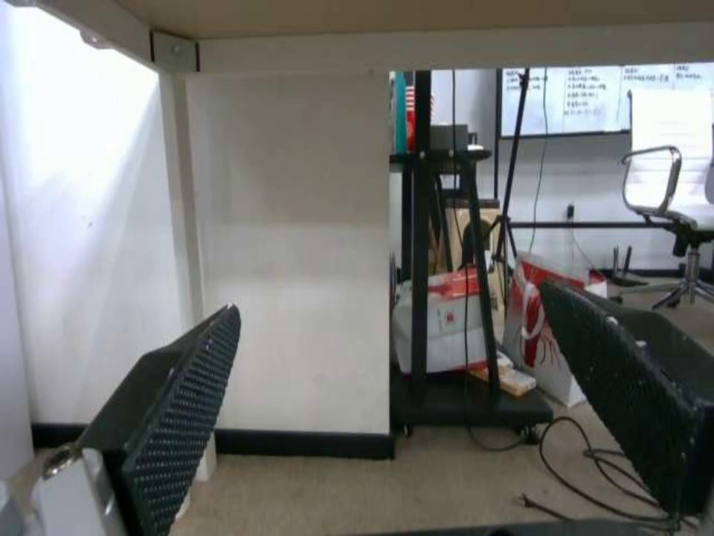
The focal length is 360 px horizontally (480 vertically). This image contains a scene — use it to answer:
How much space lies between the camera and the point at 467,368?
104.1 cm

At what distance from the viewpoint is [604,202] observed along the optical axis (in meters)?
2.786

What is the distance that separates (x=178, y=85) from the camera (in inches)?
27.72

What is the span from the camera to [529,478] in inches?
32.80

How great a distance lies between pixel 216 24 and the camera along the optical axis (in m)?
0.615

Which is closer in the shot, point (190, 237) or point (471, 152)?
point (190, 237)

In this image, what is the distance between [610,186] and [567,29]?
2673 millimetres

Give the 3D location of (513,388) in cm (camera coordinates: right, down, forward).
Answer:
(43.1, 23.9, 99.1)

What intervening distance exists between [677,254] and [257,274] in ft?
7.049

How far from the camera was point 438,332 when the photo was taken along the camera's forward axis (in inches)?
40.06

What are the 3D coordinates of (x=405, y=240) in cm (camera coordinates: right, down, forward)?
(19.4, -9.4, 142.6)

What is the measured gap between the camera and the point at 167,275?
87.3 cm

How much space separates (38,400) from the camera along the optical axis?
0.933 m

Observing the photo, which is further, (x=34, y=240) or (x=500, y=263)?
(x=500, y=263)

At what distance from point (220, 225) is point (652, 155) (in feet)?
7.070

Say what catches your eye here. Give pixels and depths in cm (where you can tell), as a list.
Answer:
- swivel office chair [670,200]: 168.0 cm
- written-on whiteboard [565,96]: 244.8 cm
- black equipment stand [439,245]

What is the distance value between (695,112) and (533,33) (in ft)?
6.839

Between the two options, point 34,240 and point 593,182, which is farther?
point 593,182
